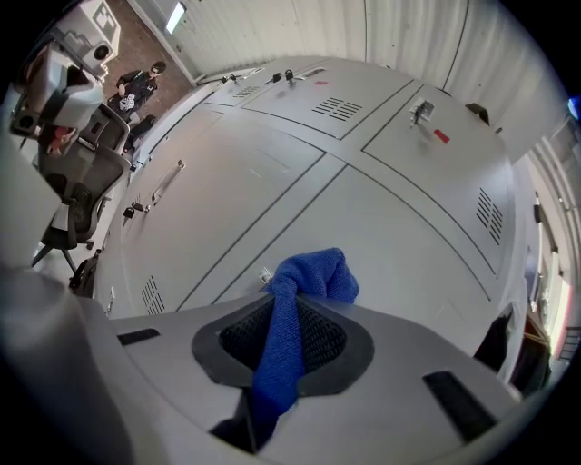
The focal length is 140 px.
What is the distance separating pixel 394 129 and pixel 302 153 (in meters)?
0.146

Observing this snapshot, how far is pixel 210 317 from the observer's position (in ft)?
0.198

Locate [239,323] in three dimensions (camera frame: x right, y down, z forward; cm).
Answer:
(-2.7, 5.1, 6.4)

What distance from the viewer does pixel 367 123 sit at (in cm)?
15.7

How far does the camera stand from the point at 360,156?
14.4 cm

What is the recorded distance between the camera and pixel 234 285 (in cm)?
13.6

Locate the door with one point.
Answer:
(382, 237)

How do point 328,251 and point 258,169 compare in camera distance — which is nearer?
point 328,251

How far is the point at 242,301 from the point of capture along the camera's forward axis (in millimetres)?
86

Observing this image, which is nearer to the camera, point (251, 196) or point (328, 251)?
point (328, 251)

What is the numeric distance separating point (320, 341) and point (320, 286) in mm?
42

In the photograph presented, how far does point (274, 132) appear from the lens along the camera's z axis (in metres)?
0.189

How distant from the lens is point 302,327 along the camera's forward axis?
0.092m

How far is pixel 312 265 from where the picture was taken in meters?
0.110

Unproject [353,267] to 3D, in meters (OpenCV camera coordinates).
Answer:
(0.058, 0.035, 0.116)

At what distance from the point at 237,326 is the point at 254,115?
321 millimetres

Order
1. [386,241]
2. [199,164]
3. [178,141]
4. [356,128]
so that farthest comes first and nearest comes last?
[178,141] → [199,164] → [356,128] → [386,241]

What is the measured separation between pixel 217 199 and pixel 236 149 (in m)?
0.093

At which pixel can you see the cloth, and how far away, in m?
(293, 312), 0.097 m
